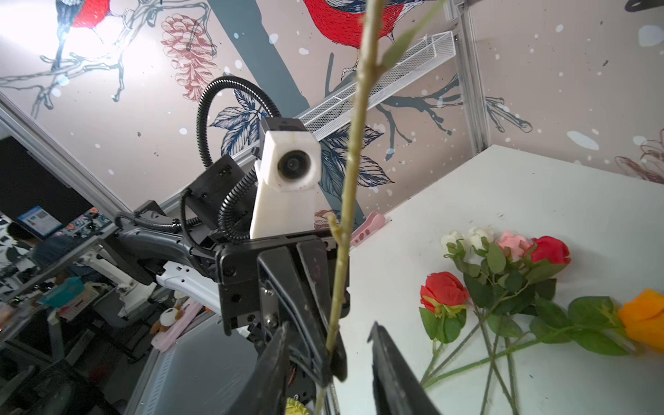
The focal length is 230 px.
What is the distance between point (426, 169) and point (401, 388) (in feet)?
2.704

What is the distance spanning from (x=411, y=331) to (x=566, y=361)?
216 mm

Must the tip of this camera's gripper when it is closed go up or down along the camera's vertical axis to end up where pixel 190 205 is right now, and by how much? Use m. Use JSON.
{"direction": "up", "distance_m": 0.049}

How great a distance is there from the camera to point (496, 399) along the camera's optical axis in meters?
0.327

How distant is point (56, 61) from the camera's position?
489 mm

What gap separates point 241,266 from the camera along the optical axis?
157 mm

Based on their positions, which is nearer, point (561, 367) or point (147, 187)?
point (561, 367)

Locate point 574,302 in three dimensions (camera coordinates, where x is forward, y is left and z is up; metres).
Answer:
(0.358, -0.374, -0.142)

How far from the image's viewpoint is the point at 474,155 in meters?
0.822

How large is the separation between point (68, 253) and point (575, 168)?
1.380 m

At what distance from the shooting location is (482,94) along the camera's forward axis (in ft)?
2.336

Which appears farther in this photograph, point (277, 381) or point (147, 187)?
point (147, 187)

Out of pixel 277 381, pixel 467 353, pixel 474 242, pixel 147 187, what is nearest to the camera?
pixel 277 381

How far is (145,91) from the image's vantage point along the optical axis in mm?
547

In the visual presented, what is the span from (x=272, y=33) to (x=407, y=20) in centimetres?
35.7

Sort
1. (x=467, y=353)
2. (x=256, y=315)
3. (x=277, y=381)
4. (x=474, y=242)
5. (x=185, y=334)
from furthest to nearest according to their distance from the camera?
(x=185, y=334)
(x=474, y=242)
(x=467, y=353)
(x=256, y=315)
(x=277, y=381)

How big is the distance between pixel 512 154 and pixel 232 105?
0.790 m

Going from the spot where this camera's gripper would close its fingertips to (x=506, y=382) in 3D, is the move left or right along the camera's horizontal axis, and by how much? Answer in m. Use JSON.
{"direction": "right", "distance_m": 0.255}

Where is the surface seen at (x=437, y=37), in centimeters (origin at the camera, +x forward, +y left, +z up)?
(58.9, -26.9, 39.5)

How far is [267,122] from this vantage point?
0.482 feet

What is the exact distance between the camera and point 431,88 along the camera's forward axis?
2.315 feet

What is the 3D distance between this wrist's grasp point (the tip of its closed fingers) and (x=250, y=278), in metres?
0.086

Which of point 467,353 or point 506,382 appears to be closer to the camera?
point 506,382

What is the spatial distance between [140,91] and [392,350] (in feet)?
2.367

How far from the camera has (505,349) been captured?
364mm

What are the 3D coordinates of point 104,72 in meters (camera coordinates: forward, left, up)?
(0.515, 0.502, 0.273)

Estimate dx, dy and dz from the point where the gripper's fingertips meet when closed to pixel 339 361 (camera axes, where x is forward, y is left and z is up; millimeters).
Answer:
(14, -5, -18)
